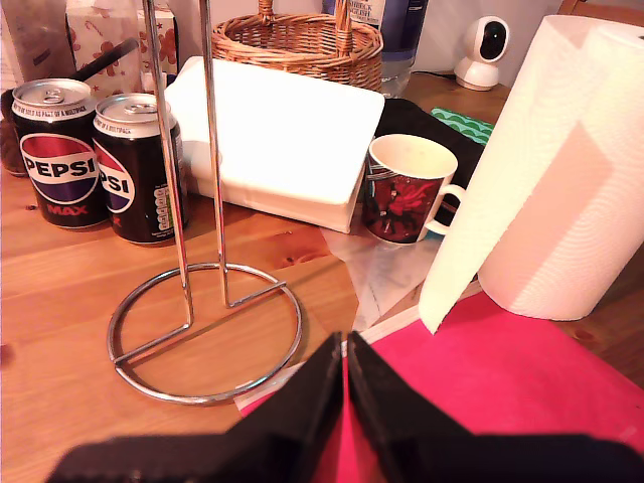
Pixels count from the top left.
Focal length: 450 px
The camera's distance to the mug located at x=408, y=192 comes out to 40 centimetres.
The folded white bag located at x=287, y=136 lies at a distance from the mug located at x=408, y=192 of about 12 centimetres.
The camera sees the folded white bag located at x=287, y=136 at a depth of 42 centimetres.
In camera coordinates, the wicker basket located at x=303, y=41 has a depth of 64 centimetres.
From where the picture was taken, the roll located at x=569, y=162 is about 31 centimetres away.
